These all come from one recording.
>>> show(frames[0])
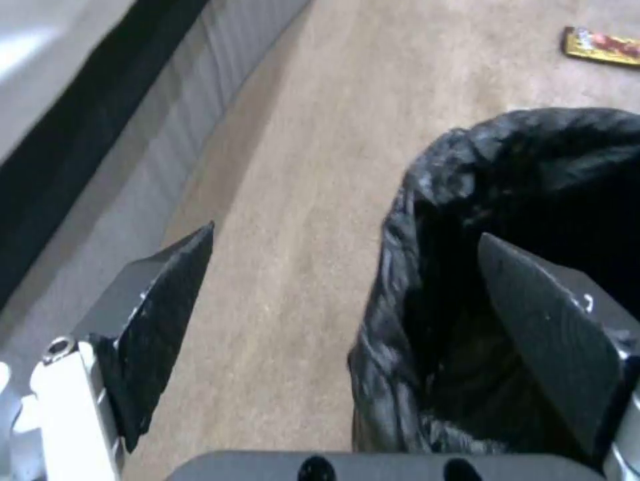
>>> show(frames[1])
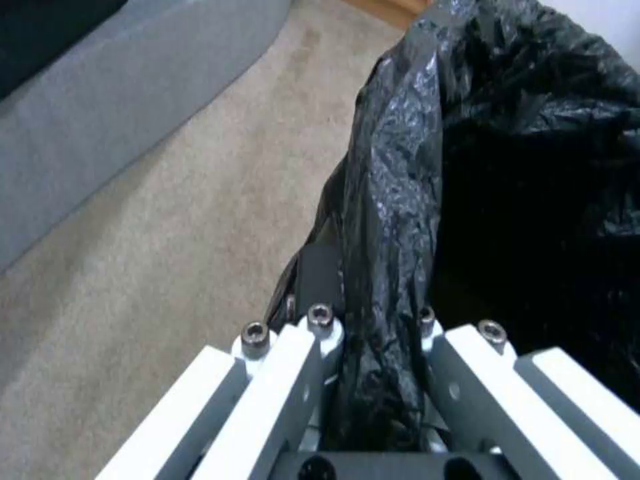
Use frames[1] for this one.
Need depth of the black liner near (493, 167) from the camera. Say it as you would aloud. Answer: Nineteen centimetres.
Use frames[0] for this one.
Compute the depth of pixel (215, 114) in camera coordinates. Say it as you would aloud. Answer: Sixty-four centimetres.
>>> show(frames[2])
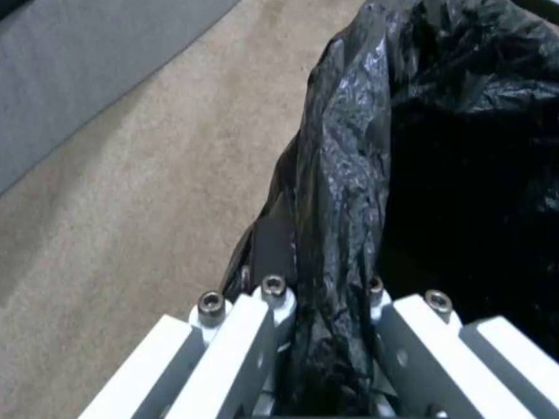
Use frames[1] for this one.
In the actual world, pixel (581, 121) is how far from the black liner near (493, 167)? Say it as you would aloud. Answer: Four centimetres.
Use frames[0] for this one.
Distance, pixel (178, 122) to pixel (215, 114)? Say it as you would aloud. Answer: Ten centimetres.
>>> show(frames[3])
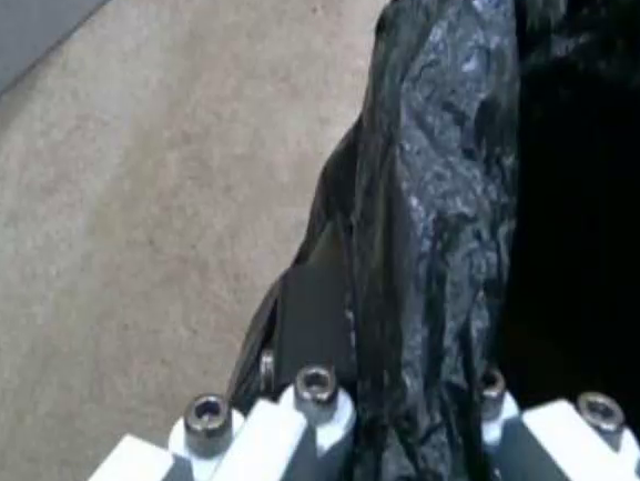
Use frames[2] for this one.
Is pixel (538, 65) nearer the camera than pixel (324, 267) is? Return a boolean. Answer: False
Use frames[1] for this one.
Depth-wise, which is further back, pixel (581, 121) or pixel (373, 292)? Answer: Pixel (581, 121).
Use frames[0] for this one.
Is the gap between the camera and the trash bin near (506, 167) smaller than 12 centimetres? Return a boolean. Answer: False
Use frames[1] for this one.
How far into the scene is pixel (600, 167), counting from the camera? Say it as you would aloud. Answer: Seventeen centimetres.
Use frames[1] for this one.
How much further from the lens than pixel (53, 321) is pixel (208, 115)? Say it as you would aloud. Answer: Twenty-four centimetres.
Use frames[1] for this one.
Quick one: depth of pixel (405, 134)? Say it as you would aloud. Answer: Eleven centimetres.
